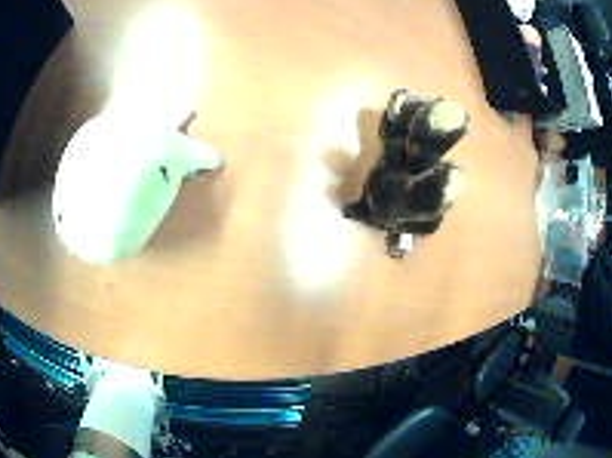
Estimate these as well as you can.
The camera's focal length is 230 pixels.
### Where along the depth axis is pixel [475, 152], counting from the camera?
about 38 cm

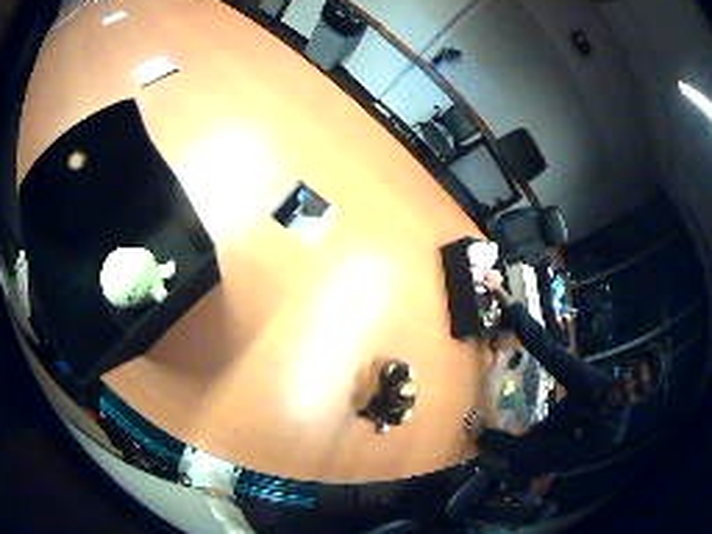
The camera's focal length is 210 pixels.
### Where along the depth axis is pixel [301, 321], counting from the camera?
about 52 cm

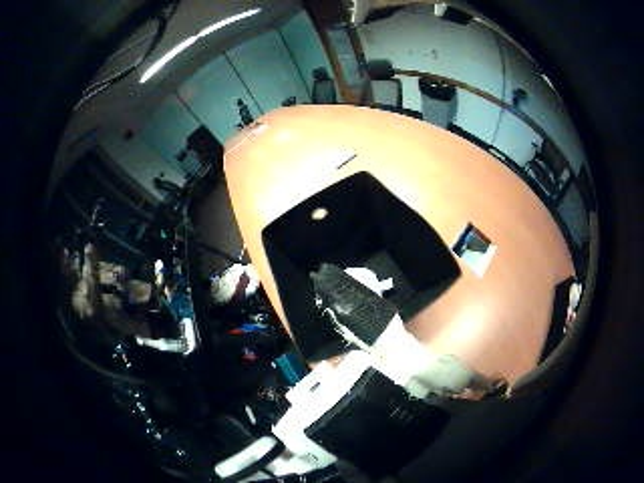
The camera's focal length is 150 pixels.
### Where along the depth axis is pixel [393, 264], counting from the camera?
about 45 cm

